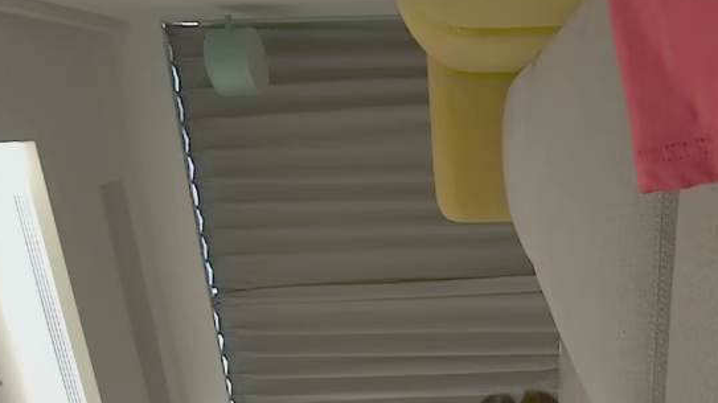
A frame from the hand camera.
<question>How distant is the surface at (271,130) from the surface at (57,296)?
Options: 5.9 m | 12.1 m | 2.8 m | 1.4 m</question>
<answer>1.4 m</answer>
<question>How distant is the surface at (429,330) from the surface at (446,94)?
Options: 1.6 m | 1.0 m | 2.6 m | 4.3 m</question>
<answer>1.6 m</answer>
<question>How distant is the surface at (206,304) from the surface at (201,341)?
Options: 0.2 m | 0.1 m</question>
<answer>0.2 m</answer>
